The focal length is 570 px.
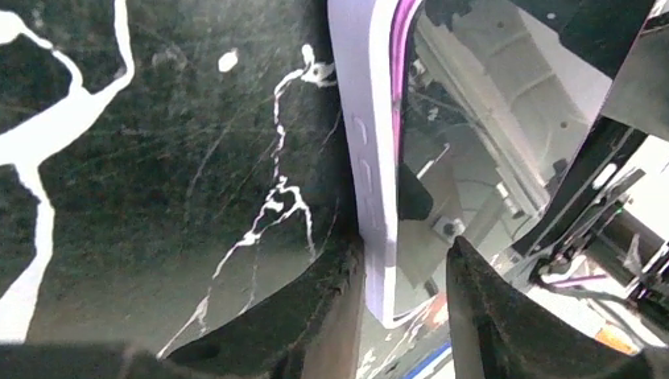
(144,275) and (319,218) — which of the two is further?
(319,218)

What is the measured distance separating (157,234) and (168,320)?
0.090ft

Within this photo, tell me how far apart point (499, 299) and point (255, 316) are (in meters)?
0.04

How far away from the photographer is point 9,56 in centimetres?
6.0

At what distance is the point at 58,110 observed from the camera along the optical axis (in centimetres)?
6.8

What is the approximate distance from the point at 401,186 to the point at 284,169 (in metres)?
0.03

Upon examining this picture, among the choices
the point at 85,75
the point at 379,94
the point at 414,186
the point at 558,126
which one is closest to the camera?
the point at 85,75

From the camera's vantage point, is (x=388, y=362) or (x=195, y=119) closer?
(x=195, y=119)

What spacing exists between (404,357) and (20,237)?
0.28 metres

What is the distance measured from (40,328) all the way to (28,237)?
0.068 ft

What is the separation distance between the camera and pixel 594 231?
1.718 ft

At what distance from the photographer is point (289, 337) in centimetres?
7.9

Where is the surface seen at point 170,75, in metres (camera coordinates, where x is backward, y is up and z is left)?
(-0.075, 0.014, 0.020)

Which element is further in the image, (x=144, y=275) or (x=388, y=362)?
(x=388, y=362)

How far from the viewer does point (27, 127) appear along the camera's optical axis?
0.07 metres

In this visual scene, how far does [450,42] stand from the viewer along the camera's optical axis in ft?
0.30

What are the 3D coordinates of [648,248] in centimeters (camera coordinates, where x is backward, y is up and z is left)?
(-49.3, -5.5, -28.9)

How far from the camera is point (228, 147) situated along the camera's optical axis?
92 mm

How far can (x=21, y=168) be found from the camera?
0.07 meters

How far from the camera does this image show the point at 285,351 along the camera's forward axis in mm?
71

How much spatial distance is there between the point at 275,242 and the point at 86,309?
3.9 cm

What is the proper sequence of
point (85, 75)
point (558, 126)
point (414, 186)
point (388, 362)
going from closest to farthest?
point (85, 75), point (414, 186), point (558, 126), point (388, 362)

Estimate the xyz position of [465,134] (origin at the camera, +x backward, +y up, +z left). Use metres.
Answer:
(-0.121, 0.012, -0.028)
